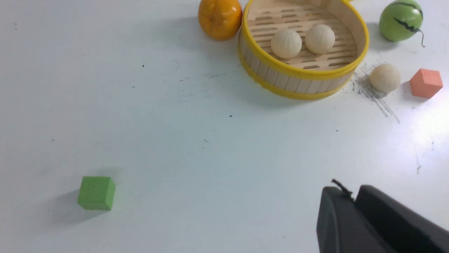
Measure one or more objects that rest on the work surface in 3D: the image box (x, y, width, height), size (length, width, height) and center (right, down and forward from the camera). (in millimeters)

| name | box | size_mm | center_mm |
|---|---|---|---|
| green cube | [78, 176, 37, 34] | [40, 38, 35] | [-165, 91, 422] |

